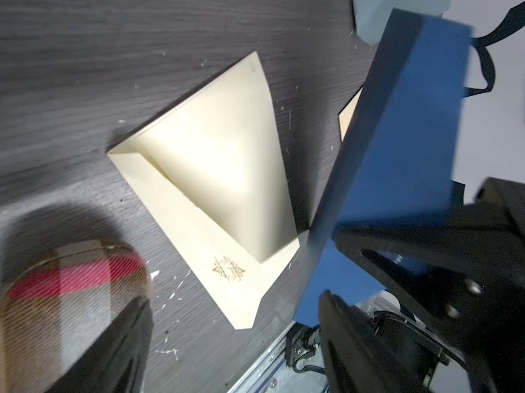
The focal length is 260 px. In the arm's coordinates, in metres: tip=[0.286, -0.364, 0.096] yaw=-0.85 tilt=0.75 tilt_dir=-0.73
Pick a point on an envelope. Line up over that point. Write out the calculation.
Envelope: pixel (200, 164)
Where the gripper would land: (142, 221)
Offset right in the picture ≈ 0.040 m
Offset up in the picture ≈ 0.024 m
Picture right, in the arm's axes = (cos(yaw), sin(yaw)) = (cos(-0.85), sin(-0.85)) = (0.660, -0.751)
Picture up, in the arm's axes = (-sin(yaw), cos(yaw)) = (0.751, 0.660)
Move = offset right × picture right + offset up × picture up = 0.040 × (0.660, -0.751) + 0.024 × (0.751, 0.660) = (0.044, -0.014) m
Goal = tip + move = (0.286, -0.364) + (0.044, -0.014) = (0.330, -0.378) m
Distance to move = √(0.044² + (-0.014)²) = 0.046 m
Lined up before moving (within 0.02 m)? 0.046 ≥ 0.02, so no
